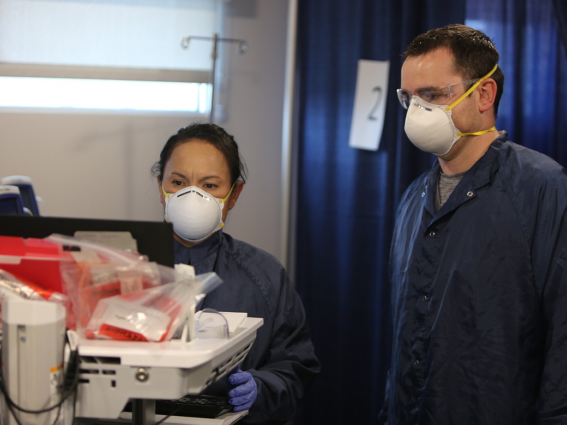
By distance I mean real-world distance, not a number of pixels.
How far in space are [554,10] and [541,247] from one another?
103 cm

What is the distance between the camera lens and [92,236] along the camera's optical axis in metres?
1.02

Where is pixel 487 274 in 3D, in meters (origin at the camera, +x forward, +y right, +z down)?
(1.61, 0.52, 0.16)

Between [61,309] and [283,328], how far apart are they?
2.40ft

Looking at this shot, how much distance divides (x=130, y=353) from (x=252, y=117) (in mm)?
2365

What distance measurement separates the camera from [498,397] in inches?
62.7

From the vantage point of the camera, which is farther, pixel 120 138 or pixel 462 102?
pixel 120 138

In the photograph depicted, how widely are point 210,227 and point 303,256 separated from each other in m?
1.46

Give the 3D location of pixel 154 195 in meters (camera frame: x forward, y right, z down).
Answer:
(3.09, -0.63, -0.08)

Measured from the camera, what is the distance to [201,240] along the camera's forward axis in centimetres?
162

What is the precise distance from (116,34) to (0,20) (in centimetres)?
51

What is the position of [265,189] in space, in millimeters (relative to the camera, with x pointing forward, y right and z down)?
(3216, -93, -118)

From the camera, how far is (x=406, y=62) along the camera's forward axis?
1773 millimetres

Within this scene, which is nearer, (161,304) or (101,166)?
(161,304)

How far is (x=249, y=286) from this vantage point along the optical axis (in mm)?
1585

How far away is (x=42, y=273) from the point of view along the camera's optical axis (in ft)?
3.31

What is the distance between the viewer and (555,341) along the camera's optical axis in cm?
149

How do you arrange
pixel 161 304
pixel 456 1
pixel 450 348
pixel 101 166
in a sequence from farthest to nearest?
pixel 101 166 → pixel 456 1 → pixel 450 348 → pixel 161 304

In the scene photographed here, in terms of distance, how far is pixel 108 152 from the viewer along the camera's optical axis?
3055 millimetres

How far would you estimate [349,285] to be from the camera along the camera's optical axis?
284cm

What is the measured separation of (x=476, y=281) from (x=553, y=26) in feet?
4.22

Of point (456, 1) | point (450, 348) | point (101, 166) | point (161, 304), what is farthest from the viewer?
point (101, 166)

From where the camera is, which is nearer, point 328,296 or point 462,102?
point 462,102
